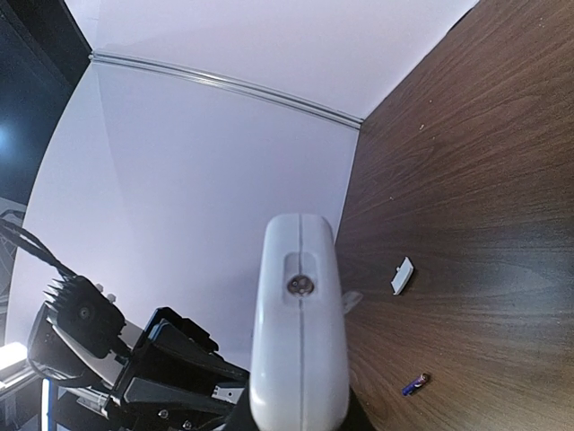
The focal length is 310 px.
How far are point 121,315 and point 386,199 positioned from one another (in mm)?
494

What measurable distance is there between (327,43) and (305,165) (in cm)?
35.8

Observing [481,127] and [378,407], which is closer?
[378,407]

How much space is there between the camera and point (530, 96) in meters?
0.24

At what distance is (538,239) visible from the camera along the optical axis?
203 mm

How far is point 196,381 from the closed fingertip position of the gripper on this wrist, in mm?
143

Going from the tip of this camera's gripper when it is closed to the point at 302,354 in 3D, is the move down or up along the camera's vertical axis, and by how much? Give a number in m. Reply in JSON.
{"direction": "up", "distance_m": 0.030}

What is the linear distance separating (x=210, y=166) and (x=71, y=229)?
46.2cm

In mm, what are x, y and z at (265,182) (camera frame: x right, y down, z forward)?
(-71, -86, 850)

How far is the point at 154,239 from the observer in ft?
2.54

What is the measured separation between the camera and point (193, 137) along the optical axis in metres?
0.84

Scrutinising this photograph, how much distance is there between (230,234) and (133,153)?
1.241ft

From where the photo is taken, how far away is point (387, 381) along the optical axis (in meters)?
0.36

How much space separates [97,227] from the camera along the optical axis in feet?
2.45

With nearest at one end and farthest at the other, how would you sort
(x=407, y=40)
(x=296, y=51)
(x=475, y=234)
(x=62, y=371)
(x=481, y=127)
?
(x=62, y=371) → (x=475, y=234) → (x=481, y=127) → (x=407, y=40) → (x=296, y=51)

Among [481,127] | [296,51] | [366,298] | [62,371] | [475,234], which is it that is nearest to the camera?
[62,371]

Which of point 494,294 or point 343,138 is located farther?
point 343,138

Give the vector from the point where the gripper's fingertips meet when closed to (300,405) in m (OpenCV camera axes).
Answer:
(0.000, -0.022, -0.048)

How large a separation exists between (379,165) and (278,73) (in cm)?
40.3

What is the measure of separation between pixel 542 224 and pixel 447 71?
1.100 ft

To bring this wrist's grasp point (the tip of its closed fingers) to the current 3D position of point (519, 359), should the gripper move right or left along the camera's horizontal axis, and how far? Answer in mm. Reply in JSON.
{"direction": "right", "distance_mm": 187}

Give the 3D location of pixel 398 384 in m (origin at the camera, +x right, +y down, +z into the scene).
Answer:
(0.138, 0.220, 0.333)

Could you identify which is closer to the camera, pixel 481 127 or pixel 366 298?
pixel 481 127

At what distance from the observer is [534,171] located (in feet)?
0.73

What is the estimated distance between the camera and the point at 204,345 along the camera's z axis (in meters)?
0.23

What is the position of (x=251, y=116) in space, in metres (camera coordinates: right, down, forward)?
(-0.120, -0.293, 0.883)

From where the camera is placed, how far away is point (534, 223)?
8.31 inches
